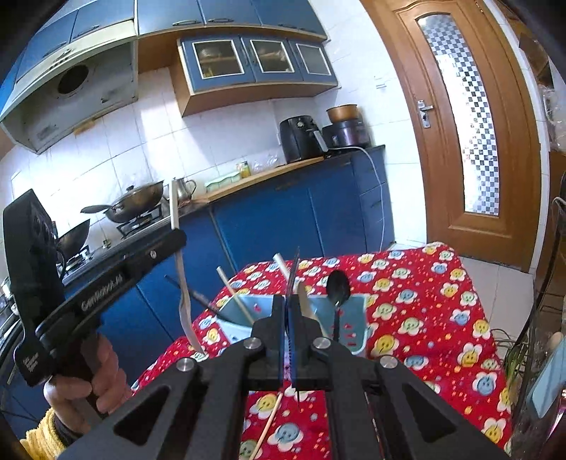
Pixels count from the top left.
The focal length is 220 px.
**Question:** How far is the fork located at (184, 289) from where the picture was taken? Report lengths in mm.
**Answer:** ~179 millimeters.

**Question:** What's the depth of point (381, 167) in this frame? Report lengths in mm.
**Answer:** ~1348 millimeters.

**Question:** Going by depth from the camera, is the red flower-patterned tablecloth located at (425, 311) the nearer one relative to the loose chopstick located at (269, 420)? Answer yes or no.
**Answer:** No.

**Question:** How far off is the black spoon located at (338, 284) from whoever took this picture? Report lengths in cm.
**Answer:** ~24.1 centimeters.

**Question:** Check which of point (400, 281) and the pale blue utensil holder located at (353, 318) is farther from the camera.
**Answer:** Point (400, 281).

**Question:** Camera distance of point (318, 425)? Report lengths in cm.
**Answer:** ~18.9 centimeters.

